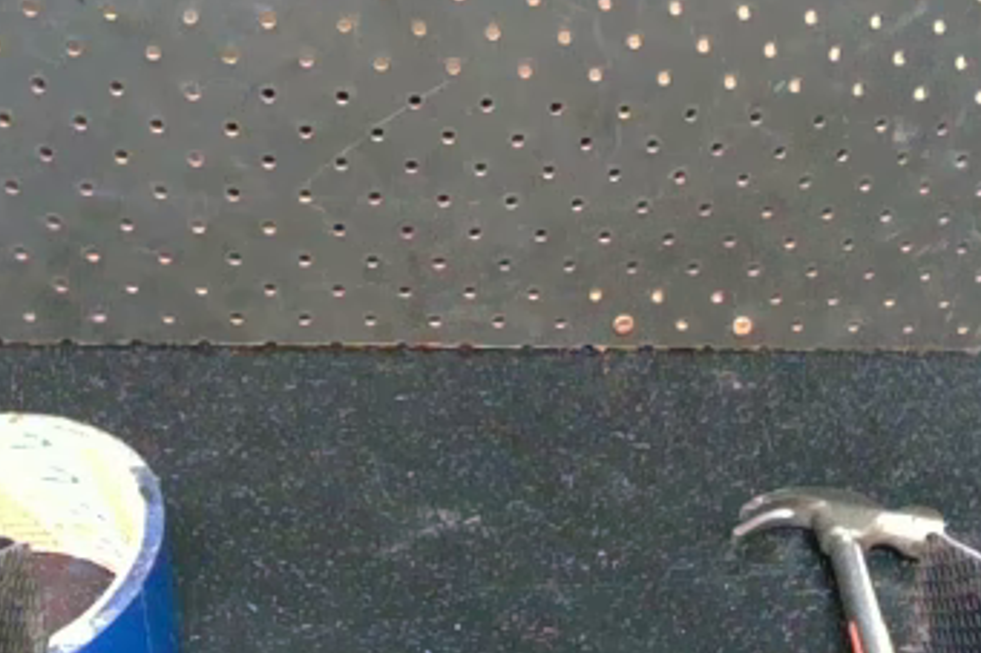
Do I correct left or right to get aligned with the tape roll? Tell me briefly. Answer: That's left.
need to line the fingers up with the hammer, which way, left or right? Tell me briefly. Answer: Right, that's it.
Can you tell me the distance from the gripper's fingers to the pegboard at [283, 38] (centimetres)? Tell me briefly. Answer: Roughly 25.3 cm.
Project the fingertip-to-tape roll vector onto the approach axis: how long is it (centimetres)? Tell me briefly. Answer: 12.3 cm along the approach axis.
what's the forward distance to the hammer from the fingertips along the approach axis
[centimetres] Tell me briefly. Answer: Still 15.6 cm.
